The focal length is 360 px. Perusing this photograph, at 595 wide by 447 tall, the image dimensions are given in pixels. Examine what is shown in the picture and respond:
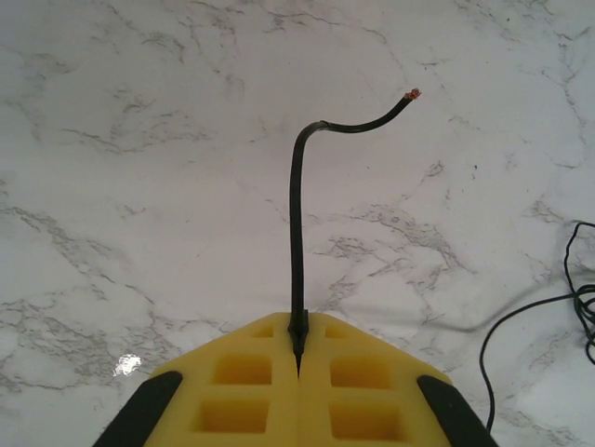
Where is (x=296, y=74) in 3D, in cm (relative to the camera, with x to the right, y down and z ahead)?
(0.0, -9.4, 22.8)

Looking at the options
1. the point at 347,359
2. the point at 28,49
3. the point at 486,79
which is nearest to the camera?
the point at 347,359

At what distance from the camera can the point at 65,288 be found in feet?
0.693

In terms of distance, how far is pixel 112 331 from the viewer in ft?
0.711

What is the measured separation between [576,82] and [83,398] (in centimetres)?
39.4

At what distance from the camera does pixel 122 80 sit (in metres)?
0.212

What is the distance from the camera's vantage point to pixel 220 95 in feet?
0.726

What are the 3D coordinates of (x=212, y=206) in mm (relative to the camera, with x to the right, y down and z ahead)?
(-51, -10, 223)

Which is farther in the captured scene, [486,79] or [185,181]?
[486,79]

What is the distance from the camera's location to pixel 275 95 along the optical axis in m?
0.227

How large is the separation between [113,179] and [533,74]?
291mm

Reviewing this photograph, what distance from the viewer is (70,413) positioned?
21.5 centimetres

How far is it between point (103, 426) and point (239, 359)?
8.02 inches

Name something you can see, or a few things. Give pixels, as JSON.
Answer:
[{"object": "thin black cable", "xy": [296, 234]}]

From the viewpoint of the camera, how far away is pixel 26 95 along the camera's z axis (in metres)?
0.204

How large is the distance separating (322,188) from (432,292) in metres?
0.106

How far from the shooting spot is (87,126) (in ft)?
0.688

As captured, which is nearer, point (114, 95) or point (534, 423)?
point (114, 95)
